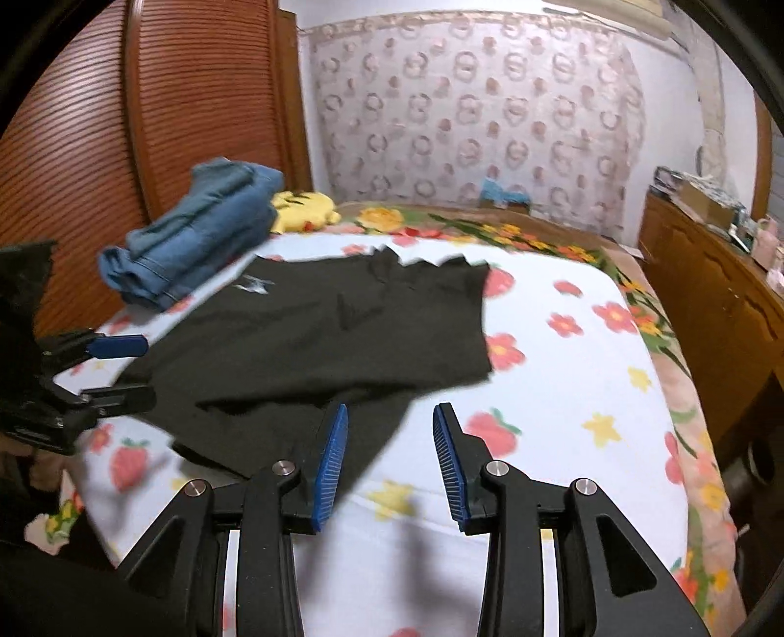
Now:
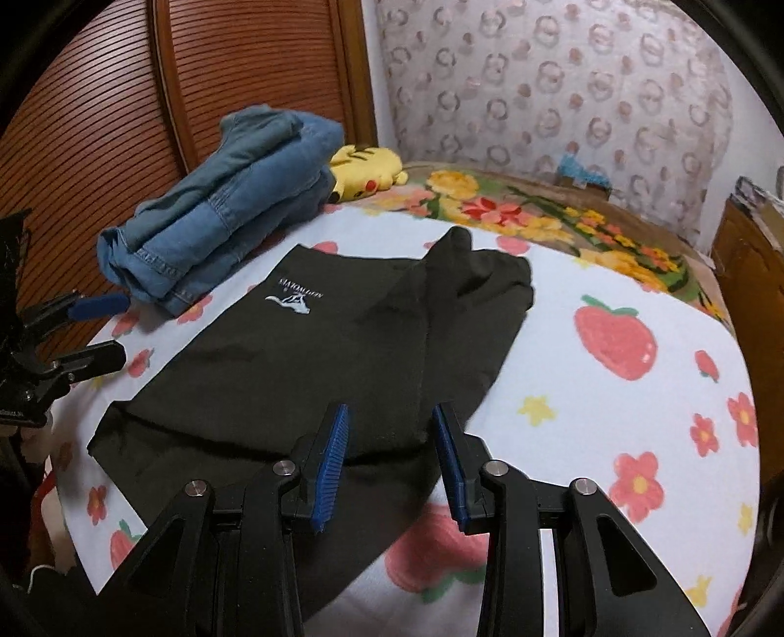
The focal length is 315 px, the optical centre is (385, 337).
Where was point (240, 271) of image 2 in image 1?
[213, 278]
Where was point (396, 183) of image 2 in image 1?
[330, 222]
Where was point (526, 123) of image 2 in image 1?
[448, 155]
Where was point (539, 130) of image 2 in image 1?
[461, 160]
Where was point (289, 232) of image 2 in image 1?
[245, 253]
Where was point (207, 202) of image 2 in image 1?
[191, 227]
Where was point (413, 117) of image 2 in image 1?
[345, 161]
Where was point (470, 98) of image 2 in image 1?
[396, 138]
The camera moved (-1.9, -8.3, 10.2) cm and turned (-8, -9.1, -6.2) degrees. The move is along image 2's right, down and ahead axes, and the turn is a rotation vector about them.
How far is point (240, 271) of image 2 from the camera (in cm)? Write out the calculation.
Match in image 1: (213, 278)
Lens distortion: too large to triangulate
Depth ≈ 27.9 cm
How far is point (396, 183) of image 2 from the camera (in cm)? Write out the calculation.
Match in image 1: (330, 222)
Lens distortion: too large to triangulate
Depth ≈ 104.1 cm
